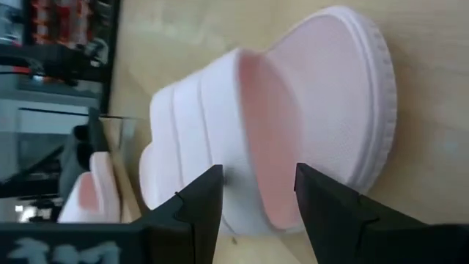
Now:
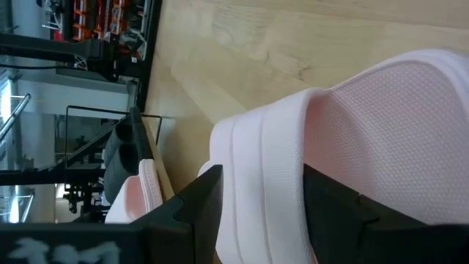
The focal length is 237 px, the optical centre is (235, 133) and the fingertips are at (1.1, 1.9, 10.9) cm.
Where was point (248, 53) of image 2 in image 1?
[190, 41]
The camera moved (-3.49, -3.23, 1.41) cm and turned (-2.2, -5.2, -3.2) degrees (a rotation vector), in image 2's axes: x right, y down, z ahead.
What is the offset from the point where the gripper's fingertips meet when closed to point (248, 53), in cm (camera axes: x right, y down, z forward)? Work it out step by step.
Match in image 1: (190, 41)
Lens distortion: small
With the camera's turn undone = (190, 41) rotated by (2.2, 5.2, 3.2) degrees = (217, 30)
Parallax in x = 217 - 248 = -31 px
Pixels from centre = 217 - 235 = -18 px
Depth = (focal length * move right - pixels from centre * move ahead) / parallax = (237 * (-3.49) - (-18) * 1.41) / (-31) = (-827.13 - (-25.38)) / (-31) = -801.75 / (-31) = 25.9 cm
Right of the camera = (x - centre x) * depth / focal length = (248 - 235) * 25.9 / 237 = 1.4 cm
Down from the camera = (y - centre y) * depth / focal length = (53 - 133) * 25.9 / 237 = -8.7 cm
From the fingertips = (right, down, depth) - fingertips = (1.4, -8.7, 25.9) - (1.1, 1.9, 10.9) = (0.3, -10.6, 15.0) cm
If I closed now, would that point be between the fingertips? no
